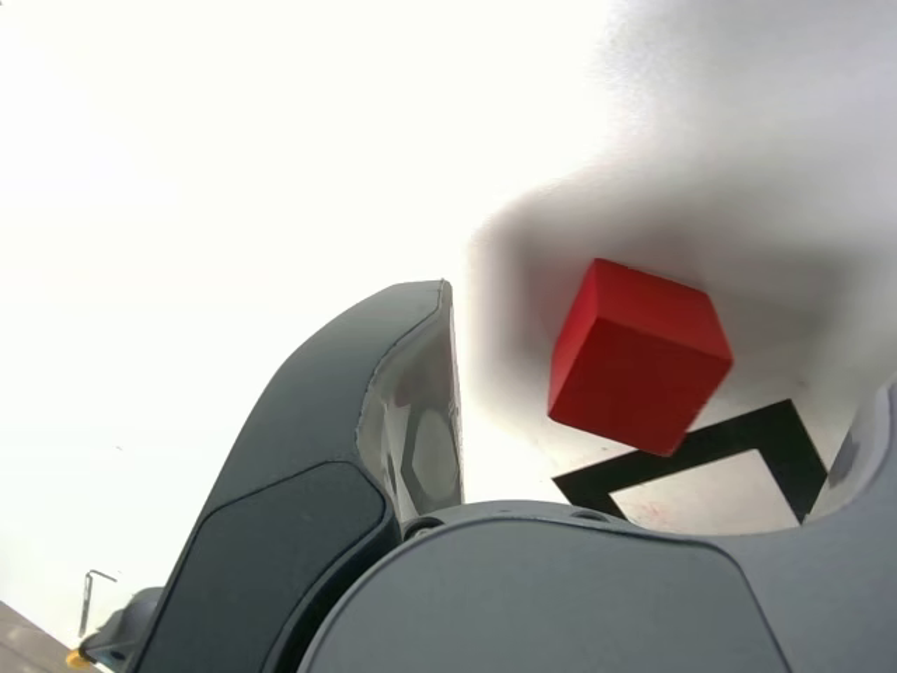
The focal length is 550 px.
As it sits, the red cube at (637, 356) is 4.1 centimetres tall.
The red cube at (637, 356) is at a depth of 15.3 centimetres.
